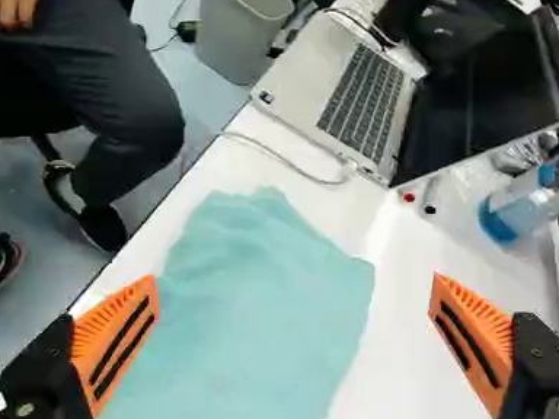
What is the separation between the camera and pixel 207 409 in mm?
257

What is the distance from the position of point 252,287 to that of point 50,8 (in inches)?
23.99

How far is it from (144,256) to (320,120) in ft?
0.959

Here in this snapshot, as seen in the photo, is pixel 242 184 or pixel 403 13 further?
pixel 403 13

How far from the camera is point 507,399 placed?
11.5 cm

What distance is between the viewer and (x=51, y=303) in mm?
930

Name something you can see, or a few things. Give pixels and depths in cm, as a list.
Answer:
- white table (385, 413): 31.7 cm

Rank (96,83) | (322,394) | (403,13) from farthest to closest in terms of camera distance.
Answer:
1. (403,13)
2. (96,83)
3. (322,394)

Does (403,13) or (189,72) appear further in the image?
(189,72)

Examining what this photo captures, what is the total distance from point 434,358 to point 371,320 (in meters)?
0.082

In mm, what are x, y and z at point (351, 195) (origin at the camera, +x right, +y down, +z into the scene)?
(92, -18, 442)

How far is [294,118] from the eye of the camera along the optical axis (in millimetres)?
457

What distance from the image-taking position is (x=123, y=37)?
609 millimetres

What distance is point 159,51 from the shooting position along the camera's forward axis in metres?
1.524

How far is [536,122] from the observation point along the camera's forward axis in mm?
354

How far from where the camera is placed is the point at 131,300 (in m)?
0.160

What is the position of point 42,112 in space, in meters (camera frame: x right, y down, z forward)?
(-0.450, -0.185, 0.672)

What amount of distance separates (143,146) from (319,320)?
17.93 inches
